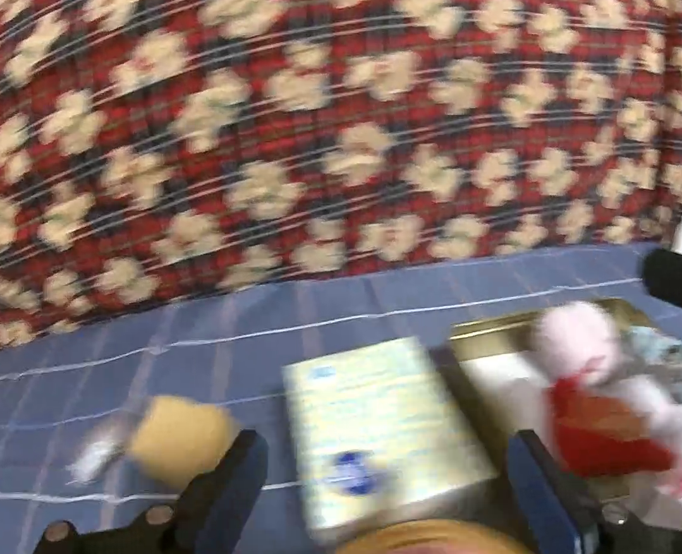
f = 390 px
The pale tissue pack at pixel x=378, y=427 sits 0.200 m from the camera.
In camera coordinates, pixel x=388, y=113 has a depth of 0.397 m.
Behind the tan sponge-like block at pixel x=179, y=440, at a greater camera distance, sits pixel x=265, y=90, by 0.132 m.
Of the two, the gold-rimmed tray at pixel x=492, y=330 and the red dress at pixel x=606, y=402, the farther is the gold-rimmed tray.
